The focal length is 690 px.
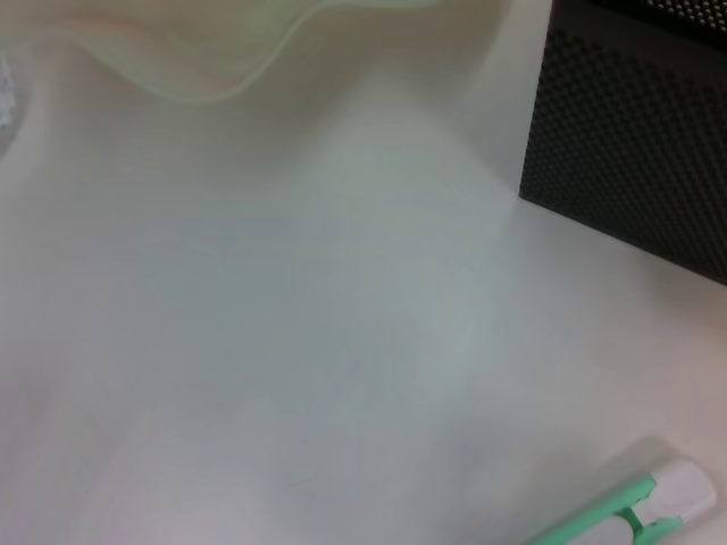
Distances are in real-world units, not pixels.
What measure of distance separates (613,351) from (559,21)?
0.381ft

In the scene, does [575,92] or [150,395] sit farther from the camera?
[150,395]

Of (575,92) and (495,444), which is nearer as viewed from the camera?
(575,92)

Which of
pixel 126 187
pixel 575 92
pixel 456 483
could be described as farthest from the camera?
pixel 126 187

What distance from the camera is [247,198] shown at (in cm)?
23.3

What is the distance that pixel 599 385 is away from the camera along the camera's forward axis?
0.203m

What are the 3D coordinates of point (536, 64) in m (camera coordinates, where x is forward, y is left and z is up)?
(0.225, -0.054, 0.068)

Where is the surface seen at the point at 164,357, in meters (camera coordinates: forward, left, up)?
(0.227, 0.068, -0.027)

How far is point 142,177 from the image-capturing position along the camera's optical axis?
241 millimetres

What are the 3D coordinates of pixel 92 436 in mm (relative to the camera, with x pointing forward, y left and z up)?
(226, 91, -53)

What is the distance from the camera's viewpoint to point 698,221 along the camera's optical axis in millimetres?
170

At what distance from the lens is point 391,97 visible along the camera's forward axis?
0.231 m

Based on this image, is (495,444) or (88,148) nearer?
(495,444)

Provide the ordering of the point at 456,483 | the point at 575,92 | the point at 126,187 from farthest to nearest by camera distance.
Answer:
the point at 126,187 → the point at 456,483 → the point at 575,92

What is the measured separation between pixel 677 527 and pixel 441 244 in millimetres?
103

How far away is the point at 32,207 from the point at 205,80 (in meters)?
0.076

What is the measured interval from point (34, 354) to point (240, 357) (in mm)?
73

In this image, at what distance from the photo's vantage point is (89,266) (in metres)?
0.238

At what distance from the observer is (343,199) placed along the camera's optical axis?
0.227 meters

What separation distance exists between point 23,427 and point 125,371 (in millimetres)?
39

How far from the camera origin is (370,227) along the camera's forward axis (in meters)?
0.223

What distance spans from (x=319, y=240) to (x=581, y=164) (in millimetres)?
90

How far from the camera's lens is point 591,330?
206mm
